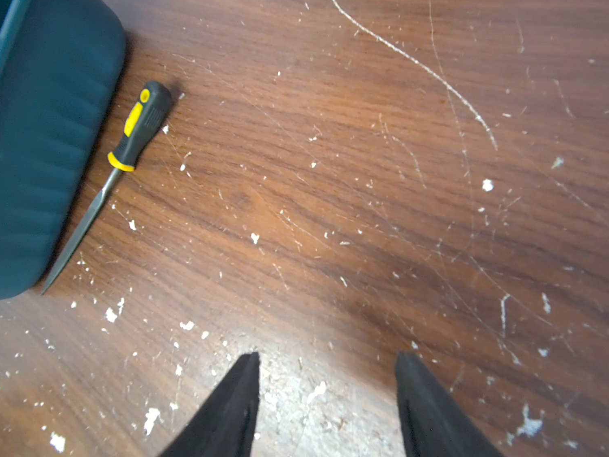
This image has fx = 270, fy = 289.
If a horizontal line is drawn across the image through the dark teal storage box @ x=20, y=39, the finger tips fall below it.
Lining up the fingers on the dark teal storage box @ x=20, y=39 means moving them 176 mm to the left and 102 mm up.
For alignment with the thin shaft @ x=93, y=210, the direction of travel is left.
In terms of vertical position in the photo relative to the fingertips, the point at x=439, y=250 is further up.
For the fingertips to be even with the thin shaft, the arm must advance 124 mm.
